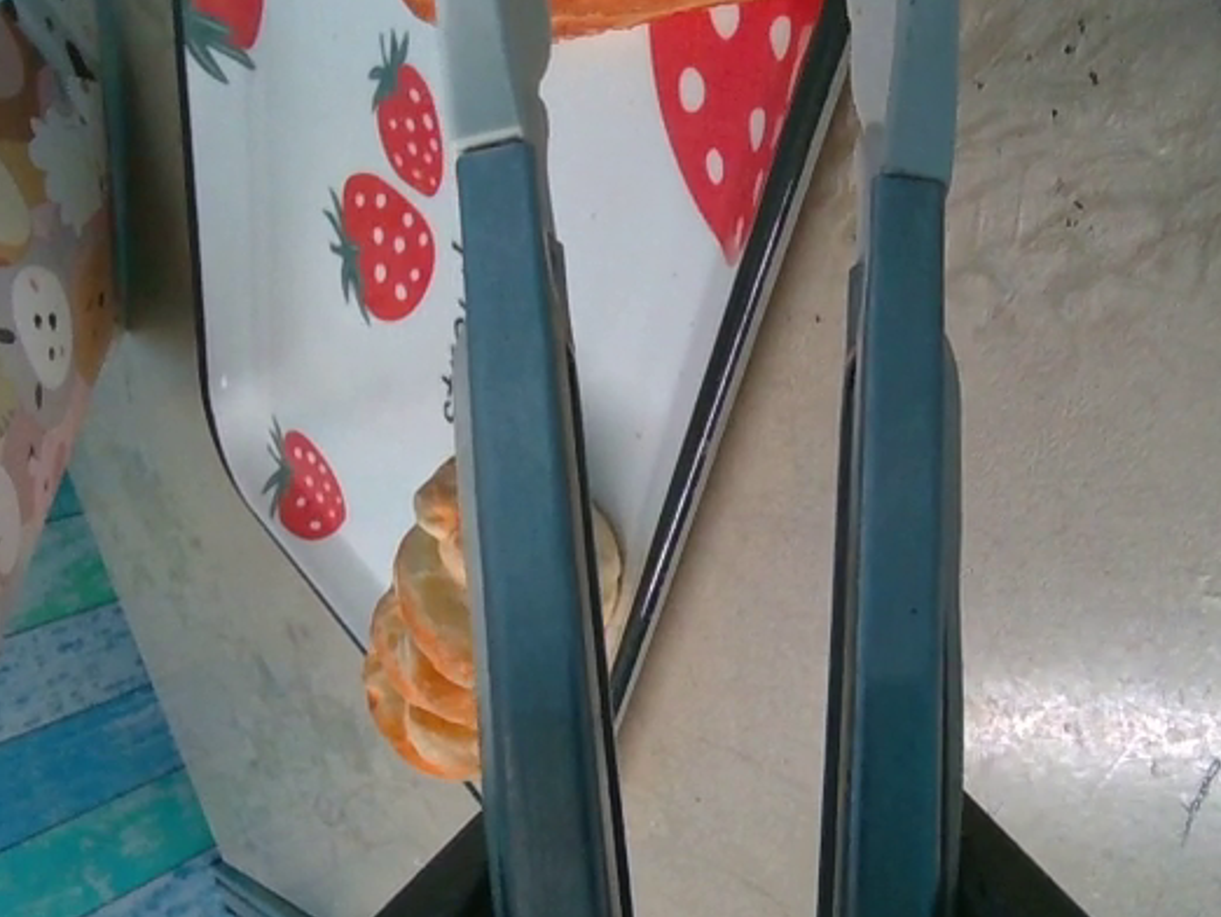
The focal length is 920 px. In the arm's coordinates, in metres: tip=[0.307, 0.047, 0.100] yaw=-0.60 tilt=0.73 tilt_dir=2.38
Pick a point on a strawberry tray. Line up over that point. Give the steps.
Strawberry tray: pixel (686, 120)
Going straight down, the gripper lands at: (1092, 540)
Error right in the picture ≈ -0.092 m
Error up in the picture ≈ 0.070 m
Picture right, in the arm's axes = (cos(yaw), sin(yaw)) = (cos(-0.60), sin(-0.60)) = (0.825, -0.565)
Picture up, in the arm's axes = (-sin(yaw), cos(yaw)) = (0.565, 0.825)
Move = error right × picture right + error up × picture up = -0.092 × (0.825, -0.565) + 0.070 × (0.565, 0.825) = (-0.036, 0.110) m
New position = tip + move = (0.307, 0.047) + (-0.036, 0.110) = (0.271, 0.157) m
Length of the move = √((-0.036)² + 0.110²) = 0.116 m
Lined up already (within 0.02 m)? 0.116 ≥ 0.02, so no
